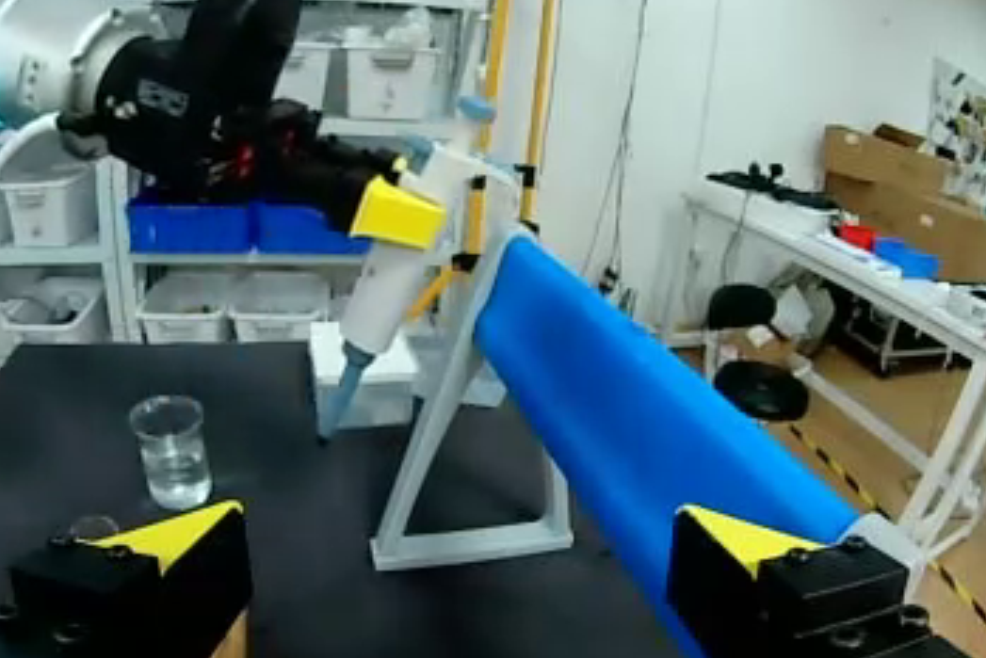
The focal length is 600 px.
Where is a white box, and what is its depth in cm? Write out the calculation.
Position in the image: (385, 80)
Edge pixels: (348, 83), (433, 83)
Apparent size = 433 - 348 = 85 px
Actual size ≈ 25.3 cm
Distance from the camera = focal length * actual size / apparent size = 600 * 25.3 / 85 = 178.6 cm
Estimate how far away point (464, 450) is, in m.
0.589
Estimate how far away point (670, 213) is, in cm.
275.2
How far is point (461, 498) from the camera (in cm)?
51.9
